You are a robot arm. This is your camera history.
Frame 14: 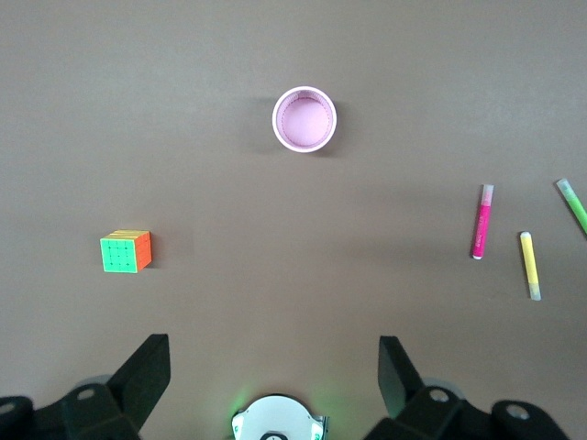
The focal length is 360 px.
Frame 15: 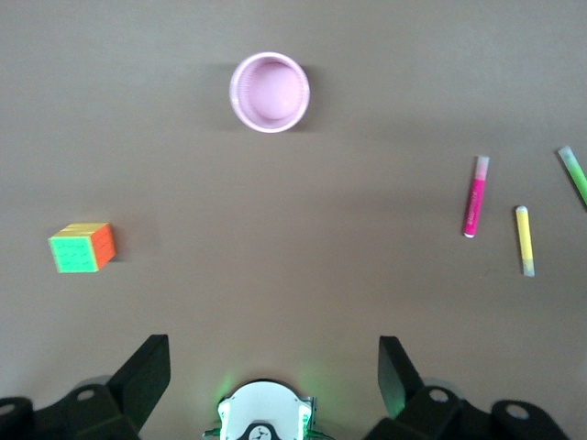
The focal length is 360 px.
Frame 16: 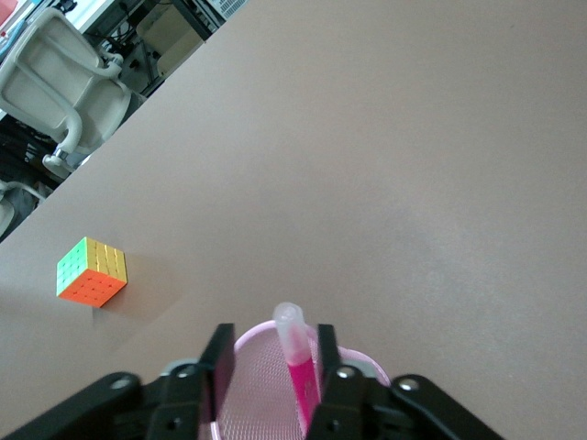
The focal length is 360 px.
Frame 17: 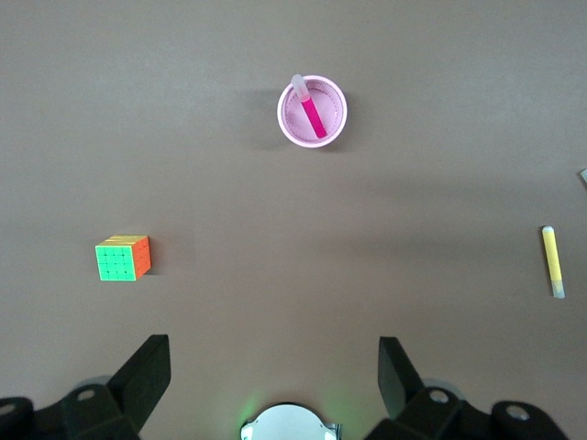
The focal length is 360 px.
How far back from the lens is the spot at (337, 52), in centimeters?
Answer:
52.1 centimetres
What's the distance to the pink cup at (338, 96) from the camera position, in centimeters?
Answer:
45.7 centimetres
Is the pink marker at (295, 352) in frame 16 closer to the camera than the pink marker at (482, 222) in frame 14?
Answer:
yes
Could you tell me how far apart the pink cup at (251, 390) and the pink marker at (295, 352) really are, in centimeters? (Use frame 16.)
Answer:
6.9 centimetres
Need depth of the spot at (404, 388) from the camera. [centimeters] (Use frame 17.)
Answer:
11.5 centimetres
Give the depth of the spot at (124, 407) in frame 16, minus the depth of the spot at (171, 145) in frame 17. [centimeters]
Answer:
-46.1 centimetres
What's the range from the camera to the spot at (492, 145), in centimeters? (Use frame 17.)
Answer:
54.6 centimetres
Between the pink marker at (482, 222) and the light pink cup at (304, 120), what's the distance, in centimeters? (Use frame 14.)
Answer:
34.9 centimetres
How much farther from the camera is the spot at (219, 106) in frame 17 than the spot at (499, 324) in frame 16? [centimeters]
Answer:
31.5 centimetres
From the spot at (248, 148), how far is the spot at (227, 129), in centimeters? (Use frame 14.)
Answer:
4.5 centimetres
